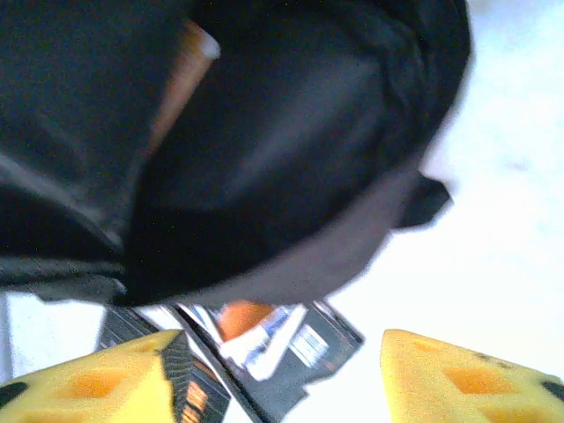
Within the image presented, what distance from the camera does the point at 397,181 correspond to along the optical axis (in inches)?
7.07

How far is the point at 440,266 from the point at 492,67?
0.505ft

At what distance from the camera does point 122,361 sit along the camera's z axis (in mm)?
72

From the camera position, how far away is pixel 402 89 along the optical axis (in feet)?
0.853

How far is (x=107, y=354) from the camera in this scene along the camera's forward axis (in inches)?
2.95

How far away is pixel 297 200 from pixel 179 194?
12.6 cm

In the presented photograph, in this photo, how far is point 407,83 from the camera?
257 mm

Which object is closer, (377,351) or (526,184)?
(526,184)

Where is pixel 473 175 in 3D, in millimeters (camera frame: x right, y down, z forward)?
(145, -30, 261)

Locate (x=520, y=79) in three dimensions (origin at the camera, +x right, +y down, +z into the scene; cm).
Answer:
(17.0, -9.7, 24.4)

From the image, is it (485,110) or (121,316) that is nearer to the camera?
(485,110)

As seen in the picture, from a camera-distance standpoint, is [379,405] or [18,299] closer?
[379,405]

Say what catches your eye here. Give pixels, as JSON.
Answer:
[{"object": "orange strip", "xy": [181, 79]}]

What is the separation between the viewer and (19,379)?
0.218ft

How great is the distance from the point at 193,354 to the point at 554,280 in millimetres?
345

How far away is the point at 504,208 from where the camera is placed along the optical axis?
0.254 metres

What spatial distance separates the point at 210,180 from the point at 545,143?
0.900 feet

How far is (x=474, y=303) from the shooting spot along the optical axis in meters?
0.267
